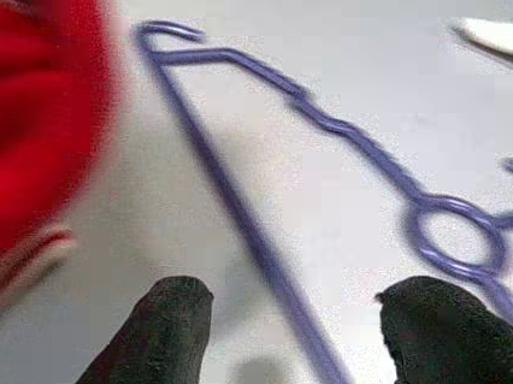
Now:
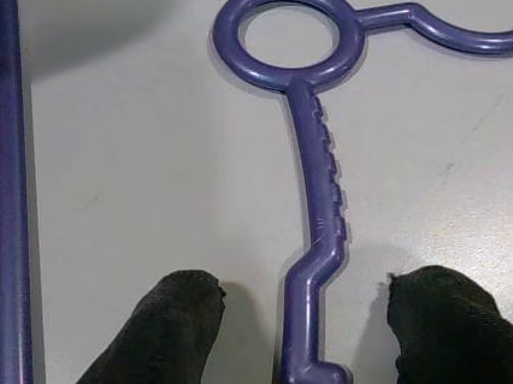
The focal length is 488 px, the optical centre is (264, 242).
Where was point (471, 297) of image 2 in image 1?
on the gripper
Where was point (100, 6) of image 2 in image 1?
[169, 271]
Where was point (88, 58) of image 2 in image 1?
hidden
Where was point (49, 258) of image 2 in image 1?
out of view
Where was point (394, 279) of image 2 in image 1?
on the gripper
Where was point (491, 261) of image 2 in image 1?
out of view
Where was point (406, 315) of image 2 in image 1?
on the gripper
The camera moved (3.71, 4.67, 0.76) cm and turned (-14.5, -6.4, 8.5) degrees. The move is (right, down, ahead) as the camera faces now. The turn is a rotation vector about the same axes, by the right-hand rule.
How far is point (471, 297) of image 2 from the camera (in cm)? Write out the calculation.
Match in image 1: it moves with the camera, so can't triangulate
Depth ≈ 8.8 cm
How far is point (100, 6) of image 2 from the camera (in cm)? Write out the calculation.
Match in image 1: (169, 271)
Lens distortion: small
Corrected for the turn = (169, 271) rotated by (14.5, 6.4, -8.5) degrees = (220, 157)
Parallax in y = 157 - 6 = 151 px
Pixels from centre = 157 - 242 = -85 px
Depth = (focal length * move down - pixels from centre * move ahead) / parallax = (488 * 4.67 - (-85) * 0.76) / 151 = (2278.96 - (-64.6)) / 151 = 2343.56 / 151 = 15.5 cm
